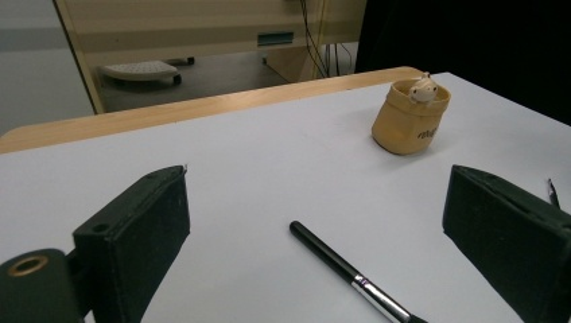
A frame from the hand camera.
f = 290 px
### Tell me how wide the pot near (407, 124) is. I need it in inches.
2.9 inches

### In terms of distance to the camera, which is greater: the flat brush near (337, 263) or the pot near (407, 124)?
the pot

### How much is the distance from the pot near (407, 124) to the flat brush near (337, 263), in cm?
20.4 centimetres

